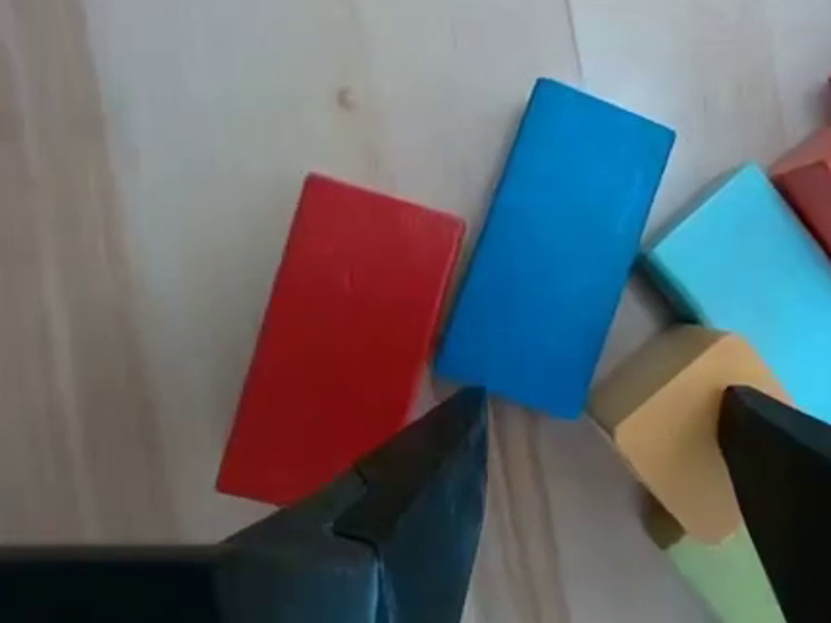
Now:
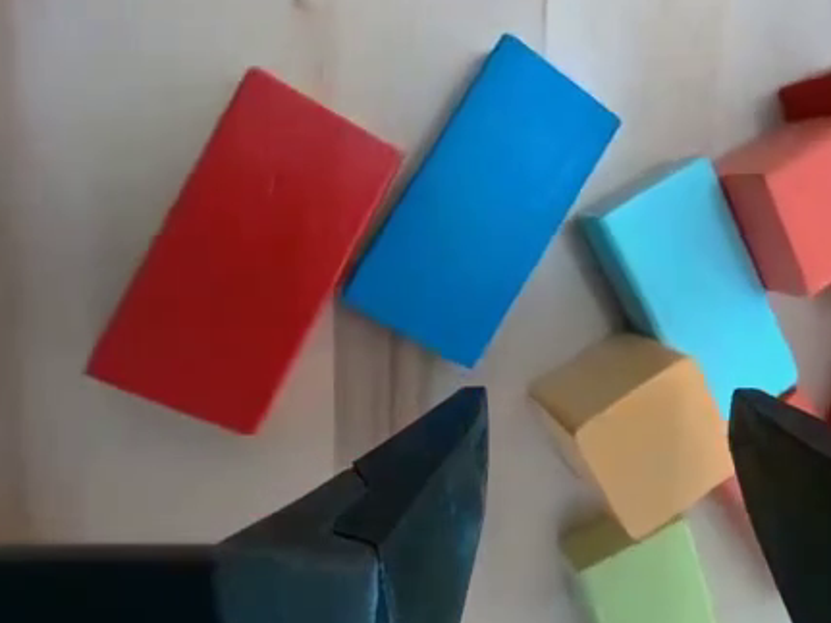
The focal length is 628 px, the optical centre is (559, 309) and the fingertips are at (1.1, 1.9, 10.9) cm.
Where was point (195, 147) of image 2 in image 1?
[275, 261]
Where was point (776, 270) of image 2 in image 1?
out of view
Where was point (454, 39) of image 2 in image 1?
[490, 96]
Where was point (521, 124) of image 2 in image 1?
[574, 162]
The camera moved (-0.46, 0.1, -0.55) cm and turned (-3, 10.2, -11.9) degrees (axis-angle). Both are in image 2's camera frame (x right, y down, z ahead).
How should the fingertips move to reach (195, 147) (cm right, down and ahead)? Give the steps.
Same point in image 1: (275, 261)
Lens distortion: small
Corrected for the turn = (275, 261) rotated by (3, -10.2, 11.9) degrees = (147, 144)
Shift in x = 147 - 195 = -48 px
Pixels from centre = 147 - 559 = -412 px
Depth = (focal length * move right - pixels from centre * move ahead) / shift = (628 * (-0.46) - (-412) * (-0.55)) / (-48) = (-288.88 - 226.6) / (-48) = -515.48 / (-48) = 10.7 cm
Right of the camera = (x - centre x) * depth / focal length = (195 - 559) * 10.7 / 628 = -6.2 cm
Down from the camera = (y - centre y) * depth / focal length = (147 - 309) * 10.7 / 628 = -2.8 cm
Offset = (right, down, depth) - fingertips = (-6.2, -2.8, 10.7) - (1.1, 1.9, 10.9) = (-7.3, -4.7, -0.2) cm
Between the fingers? no
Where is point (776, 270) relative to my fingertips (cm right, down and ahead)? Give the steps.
Same point in image 1: out of view, so can't triangulate
Depth by eye ~ 13.7 cm
Right of the camera = (x - centre x) * depth / focal length = (776 - 559) * 13.7 / 628 = 4.7 cm
Down from the camera = (y - centre y) * depth / focal length = (270 - 309) * 13.7 / 628 = -0.9 cm
Offset = (right, down, depth) - fingertips = (4.7, -0.9, 13.7) - (1.1, 1.9, 10.9) = (3.6, -2.8, 2.8) cm
Between the fingers? no
